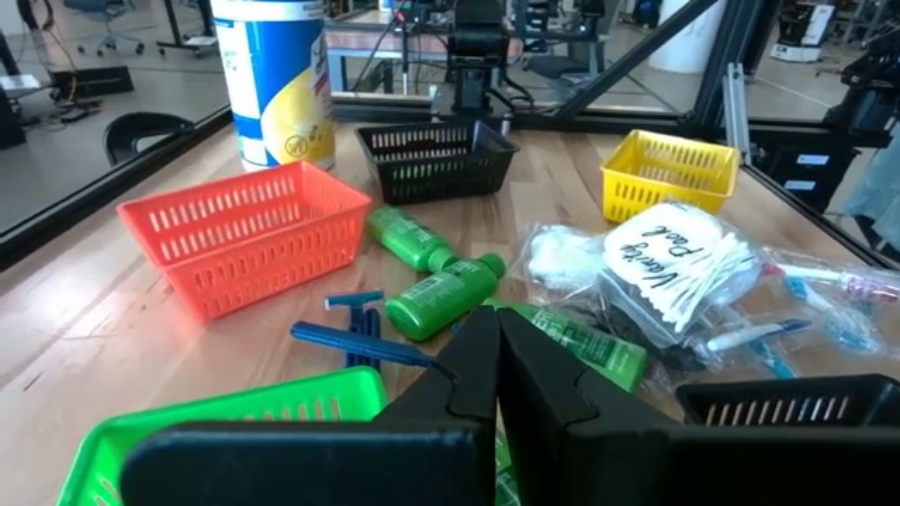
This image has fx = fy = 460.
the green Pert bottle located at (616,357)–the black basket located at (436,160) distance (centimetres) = 27.2
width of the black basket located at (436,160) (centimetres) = 14.6
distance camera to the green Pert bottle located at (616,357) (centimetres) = 26.1
